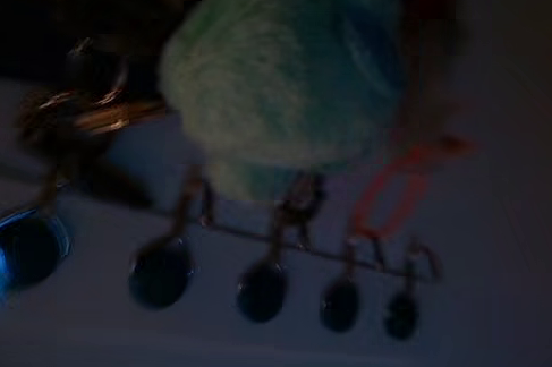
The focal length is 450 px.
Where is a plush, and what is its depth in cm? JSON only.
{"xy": [280, 73], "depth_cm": 5.9}
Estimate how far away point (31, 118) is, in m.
0.140
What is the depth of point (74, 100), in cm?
14.2
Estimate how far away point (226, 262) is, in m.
0.187
